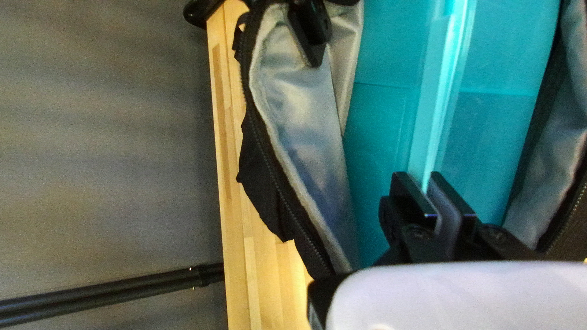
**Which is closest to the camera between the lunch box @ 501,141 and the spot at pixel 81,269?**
The lunch box @ 501,141 is in front.

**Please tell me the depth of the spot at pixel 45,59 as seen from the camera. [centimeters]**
Maybe 63.7 centimeters.

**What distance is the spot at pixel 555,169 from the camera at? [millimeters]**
Looks like 168 millimeters.

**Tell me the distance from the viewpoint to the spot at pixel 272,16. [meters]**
Roughly 0.168 meters from the viewpoint.

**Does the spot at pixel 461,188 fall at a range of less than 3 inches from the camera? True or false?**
false

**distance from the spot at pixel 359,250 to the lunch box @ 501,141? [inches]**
Best guess: 4.0 inches.

